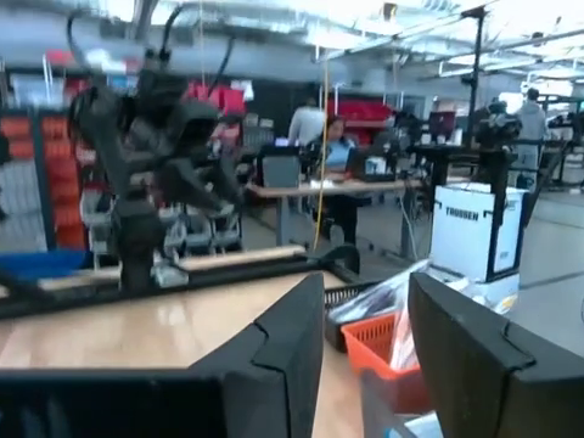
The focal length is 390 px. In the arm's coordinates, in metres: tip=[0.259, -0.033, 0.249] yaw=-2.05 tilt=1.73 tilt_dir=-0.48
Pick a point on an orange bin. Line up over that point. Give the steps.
Orange bin: pixel (369, 332)
Going straight down, the gripper lands: below the image
Offset right in the image ~ 0.043 m
Offset up in the image ~ 0.365 m
Image right, in the arm's axes = (cos(yaw), sin(yaw)) = (cos(-2.05), sin(-2.05)) = (-0.461, -0.887)
Image up, in the arm's axes = (-sin(yaw), cos(yaw)) = (0.887, -0.461)
Move = offset right * image right + offset up * image up = 0.043 * (-0.461, -0.887) + 0.365 * (0.887, -0.461) = (0.304, -0.206) m
Target = tip + move = (0.259, -0.033) + (0.304, -0.206) = (0.563, -0.239) m
Length of the move = sqrt(0.304**2 + (-0.206)**2) = 0.367 m
Lined up already (within 0.02 m)? 0.367 >= 0.02, so no
